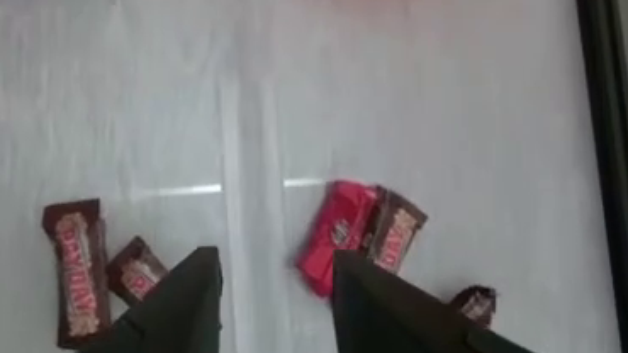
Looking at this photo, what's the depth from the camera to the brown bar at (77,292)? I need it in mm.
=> 323mm
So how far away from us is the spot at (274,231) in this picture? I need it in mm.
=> 391mm
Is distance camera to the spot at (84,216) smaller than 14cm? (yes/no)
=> No
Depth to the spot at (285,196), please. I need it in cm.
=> 39.6cm
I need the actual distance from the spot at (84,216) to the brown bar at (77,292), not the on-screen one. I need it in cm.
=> 4.9cm
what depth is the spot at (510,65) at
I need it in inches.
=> 18.3in
